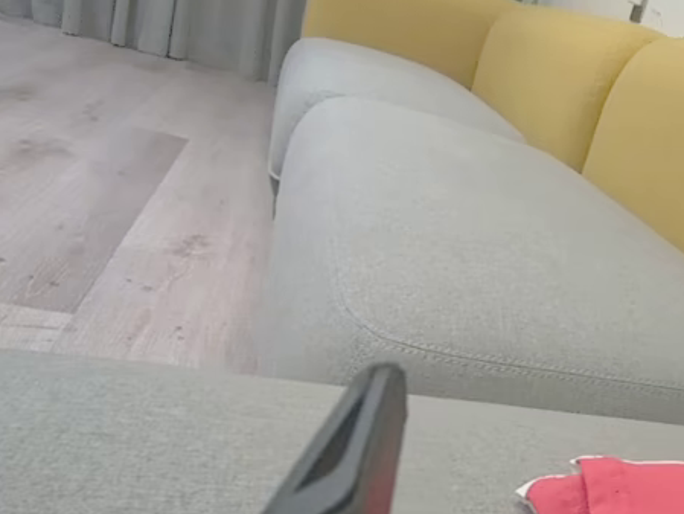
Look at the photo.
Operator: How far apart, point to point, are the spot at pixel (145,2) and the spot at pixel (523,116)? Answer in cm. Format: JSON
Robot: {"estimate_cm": 202}
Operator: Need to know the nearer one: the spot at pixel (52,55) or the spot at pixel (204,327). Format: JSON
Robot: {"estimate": "spot at pixel (204,327)"}
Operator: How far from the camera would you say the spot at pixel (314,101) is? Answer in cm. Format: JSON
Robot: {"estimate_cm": 167}
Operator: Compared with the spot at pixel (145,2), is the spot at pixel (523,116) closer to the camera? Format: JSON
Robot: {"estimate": true}
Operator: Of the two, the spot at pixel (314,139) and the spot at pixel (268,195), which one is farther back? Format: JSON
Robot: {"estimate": "spot at pixel (268,195)"}
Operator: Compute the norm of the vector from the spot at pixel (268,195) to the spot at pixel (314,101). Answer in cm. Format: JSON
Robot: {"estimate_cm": 36}
